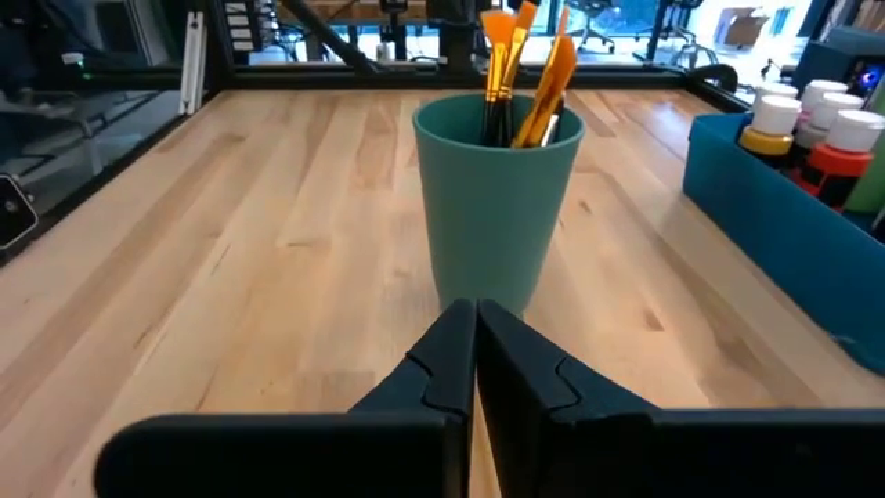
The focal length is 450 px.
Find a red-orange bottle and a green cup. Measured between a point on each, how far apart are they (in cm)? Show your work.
Red-orange bottle: pixel (827, 174), depth ≈ 31.6 cm
Green cup: pixel (492, 188), depth ≈ 20.5 cm
Gap across the image ≈ 25.2 cm
Depth gap = 31.6 - 20.5 = 11.1 cm
Total distance = √(gap across the image² + depth gap²) = √(25.2² + 11.1²) = 27.5 cm
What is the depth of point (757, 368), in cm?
25.1
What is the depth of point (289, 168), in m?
0.458
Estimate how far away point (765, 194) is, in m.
0.315
